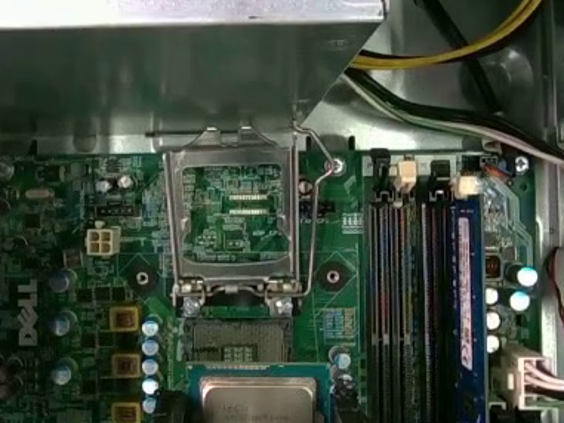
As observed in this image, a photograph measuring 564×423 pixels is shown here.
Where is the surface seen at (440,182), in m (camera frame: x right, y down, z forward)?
(0.058, -0.011, 0.221)

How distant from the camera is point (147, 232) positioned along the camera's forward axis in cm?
23.0

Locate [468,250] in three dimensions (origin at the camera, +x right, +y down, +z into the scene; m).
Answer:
(0.065, 0.014, 0.214)

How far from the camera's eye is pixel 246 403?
150 millimetres

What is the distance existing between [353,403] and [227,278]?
0.092 m

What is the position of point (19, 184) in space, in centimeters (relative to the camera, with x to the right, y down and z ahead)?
(-10.6, -1.1, 22.7)

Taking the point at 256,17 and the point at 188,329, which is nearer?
the point at 256,17

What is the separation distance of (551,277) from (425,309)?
56mm

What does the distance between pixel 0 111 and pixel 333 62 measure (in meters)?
0.109

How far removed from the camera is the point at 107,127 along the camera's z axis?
0.697ft

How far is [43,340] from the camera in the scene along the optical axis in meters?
0.228

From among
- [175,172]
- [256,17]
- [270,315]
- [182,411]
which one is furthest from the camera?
[270,315]

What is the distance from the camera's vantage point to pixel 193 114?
18.3 centimetres

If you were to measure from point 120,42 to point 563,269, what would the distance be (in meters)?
0.217

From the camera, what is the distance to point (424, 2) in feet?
0.804

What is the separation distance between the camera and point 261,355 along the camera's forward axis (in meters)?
0.233

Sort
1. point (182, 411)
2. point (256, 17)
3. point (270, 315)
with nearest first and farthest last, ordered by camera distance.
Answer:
point (256, 17) → point (182, 411) → point (270, 315)

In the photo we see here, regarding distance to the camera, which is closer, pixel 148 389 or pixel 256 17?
pixel 256 17

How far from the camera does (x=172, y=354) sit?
231 millimetres

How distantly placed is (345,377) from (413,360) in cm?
2.7

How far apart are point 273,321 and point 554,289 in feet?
0.381

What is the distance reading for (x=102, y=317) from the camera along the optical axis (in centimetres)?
22.9

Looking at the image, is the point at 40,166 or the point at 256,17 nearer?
the point at 256,17
